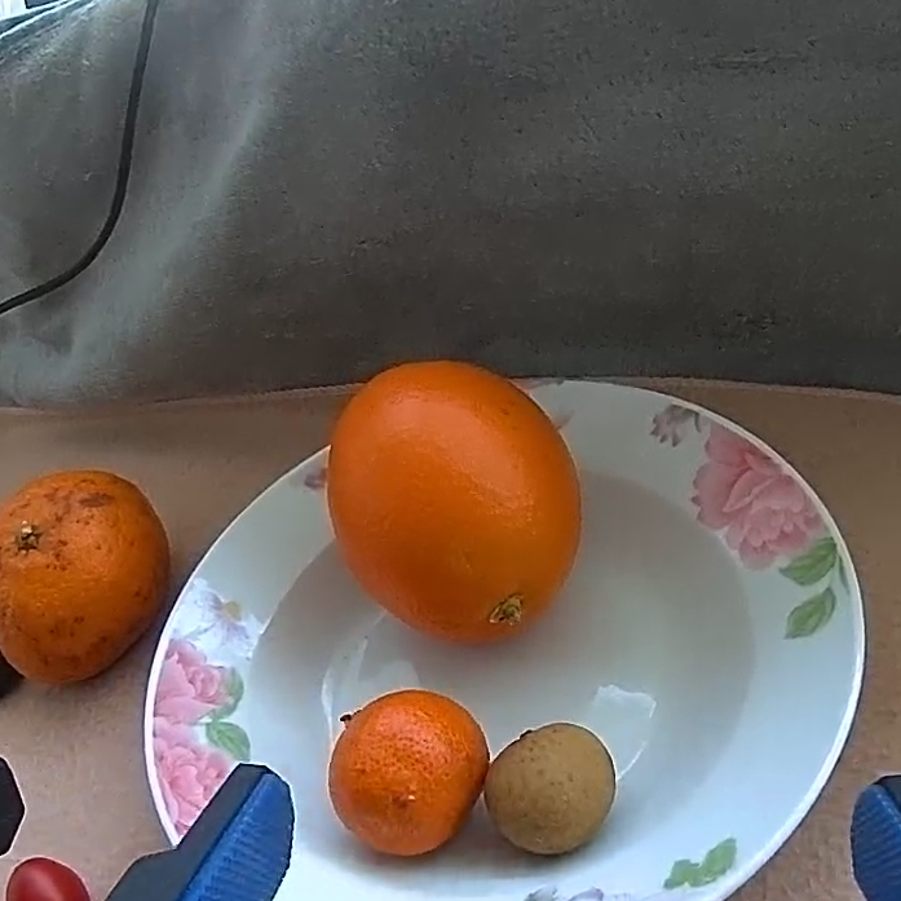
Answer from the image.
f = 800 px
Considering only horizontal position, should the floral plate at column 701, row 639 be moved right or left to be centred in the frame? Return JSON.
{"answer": "left"}
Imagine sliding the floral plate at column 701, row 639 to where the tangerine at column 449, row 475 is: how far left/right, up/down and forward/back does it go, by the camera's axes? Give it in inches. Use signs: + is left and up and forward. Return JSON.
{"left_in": 2.3, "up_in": 1.5, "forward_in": -0.7}
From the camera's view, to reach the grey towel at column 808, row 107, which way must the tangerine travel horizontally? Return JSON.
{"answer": "right"}
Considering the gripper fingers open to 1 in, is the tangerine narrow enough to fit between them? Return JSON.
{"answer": false}
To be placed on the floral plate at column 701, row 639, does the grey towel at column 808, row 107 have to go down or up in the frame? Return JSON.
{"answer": "down"}
